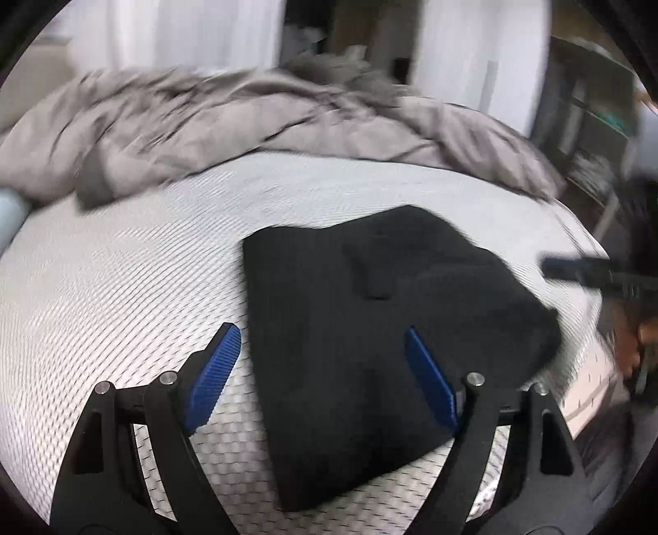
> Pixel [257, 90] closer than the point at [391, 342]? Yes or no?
no
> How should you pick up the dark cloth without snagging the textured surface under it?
Pinch a raised fold and lift straight up
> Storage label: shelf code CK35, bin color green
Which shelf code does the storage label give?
CK35
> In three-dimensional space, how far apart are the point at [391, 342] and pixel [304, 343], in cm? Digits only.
6.5
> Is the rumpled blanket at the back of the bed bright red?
No, the rumpled blanket at the back of the bed is grayish.
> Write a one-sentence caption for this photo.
A gripper with blue pads reaches toward a black cloth lying on a white bed.
